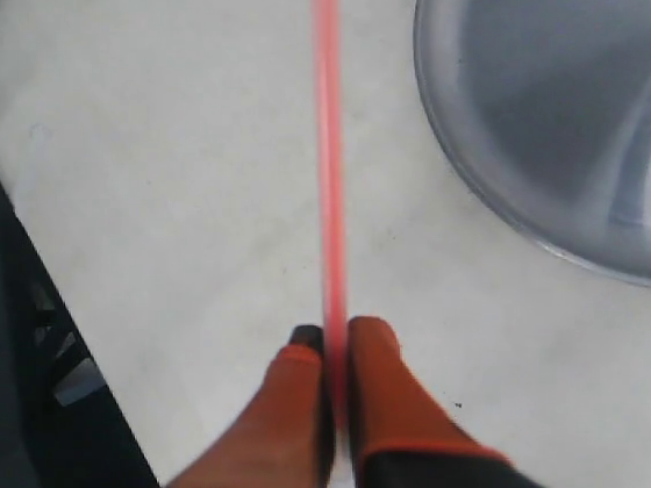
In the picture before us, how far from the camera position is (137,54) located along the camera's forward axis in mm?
383

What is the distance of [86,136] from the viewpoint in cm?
39.1

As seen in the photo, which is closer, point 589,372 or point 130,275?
point 589,372

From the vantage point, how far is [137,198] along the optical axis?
369mm

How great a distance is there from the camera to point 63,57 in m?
0.408

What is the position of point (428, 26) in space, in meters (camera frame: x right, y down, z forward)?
(0.053, -0.113, 0.293)

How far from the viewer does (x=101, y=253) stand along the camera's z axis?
37.4cm

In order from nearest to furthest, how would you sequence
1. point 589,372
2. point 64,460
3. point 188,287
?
point 589,372, point 188,287, point 64,460

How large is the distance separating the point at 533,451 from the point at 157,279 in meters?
0.228

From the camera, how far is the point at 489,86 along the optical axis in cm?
28.8

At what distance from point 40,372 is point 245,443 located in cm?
45.3

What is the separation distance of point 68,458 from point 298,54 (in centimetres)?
37.8

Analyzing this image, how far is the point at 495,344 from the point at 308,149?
0.146 meters

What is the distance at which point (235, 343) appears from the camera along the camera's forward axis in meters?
0.331

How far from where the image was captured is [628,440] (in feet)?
0.835

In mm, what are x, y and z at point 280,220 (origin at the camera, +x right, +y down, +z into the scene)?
(-26, -14, 330)

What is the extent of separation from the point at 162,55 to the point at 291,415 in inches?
13.56

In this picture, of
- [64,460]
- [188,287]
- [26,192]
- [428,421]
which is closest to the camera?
[428,421]

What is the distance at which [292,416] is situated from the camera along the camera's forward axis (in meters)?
0.083

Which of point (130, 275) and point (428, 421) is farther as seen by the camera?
point (130, 275)

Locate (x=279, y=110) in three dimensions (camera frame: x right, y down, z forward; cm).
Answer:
(-2.7, -7.9, 33.9)

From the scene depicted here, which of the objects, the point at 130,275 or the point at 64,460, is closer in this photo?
the point at 130,275

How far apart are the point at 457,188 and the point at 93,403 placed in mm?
408
